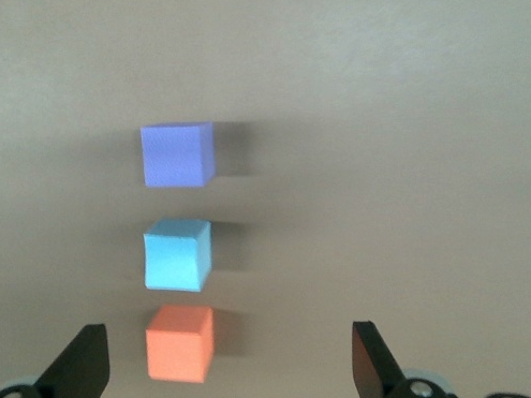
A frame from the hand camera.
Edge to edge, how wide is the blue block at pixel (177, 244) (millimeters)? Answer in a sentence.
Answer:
I'd say 73mm.
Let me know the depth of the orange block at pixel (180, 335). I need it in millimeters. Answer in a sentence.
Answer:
The orange block at pixel (180, 335) sits about 459mm away.
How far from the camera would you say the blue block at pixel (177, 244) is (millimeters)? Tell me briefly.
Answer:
430mm from the camera.
